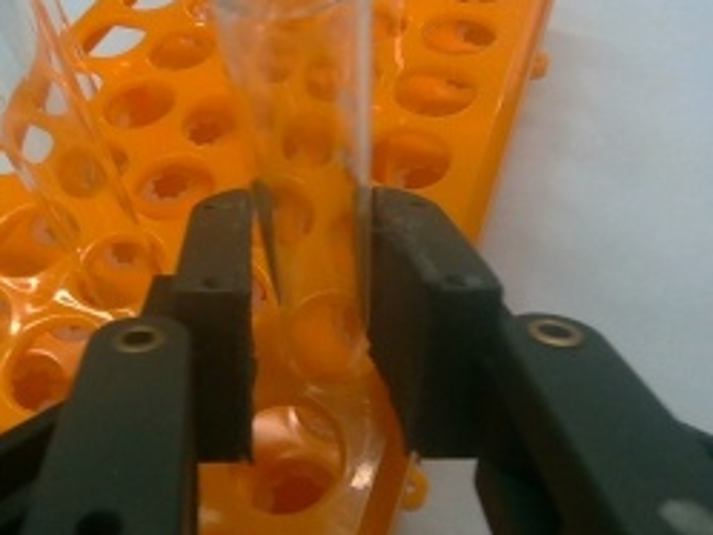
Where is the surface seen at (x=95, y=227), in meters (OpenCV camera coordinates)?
(-0.052, -0.008, 0.119)

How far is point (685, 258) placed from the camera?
179 mm

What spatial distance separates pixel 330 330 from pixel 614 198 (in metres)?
0.130

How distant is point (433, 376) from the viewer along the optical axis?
0.258 feet

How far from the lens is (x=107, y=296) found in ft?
0.381

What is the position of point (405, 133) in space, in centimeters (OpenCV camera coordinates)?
(1.0, -2.9, 13.8)

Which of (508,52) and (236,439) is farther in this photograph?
(508,52)

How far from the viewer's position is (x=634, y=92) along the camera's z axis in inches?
8.58

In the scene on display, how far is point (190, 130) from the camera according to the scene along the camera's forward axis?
0.143 m

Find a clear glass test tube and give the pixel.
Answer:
(299, 121)

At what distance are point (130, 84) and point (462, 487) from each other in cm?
12.5

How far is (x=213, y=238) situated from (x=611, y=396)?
5.1 cm

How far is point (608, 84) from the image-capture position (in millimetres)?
221

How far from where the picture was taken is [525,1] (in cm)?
16.5

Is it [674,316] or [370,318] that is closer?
[370,318]

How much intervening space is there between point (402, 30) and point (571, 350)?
0.114 metres

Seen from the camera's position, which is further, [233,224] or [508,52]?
[508,52]

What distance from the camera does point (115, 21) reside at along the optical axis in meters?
0.168
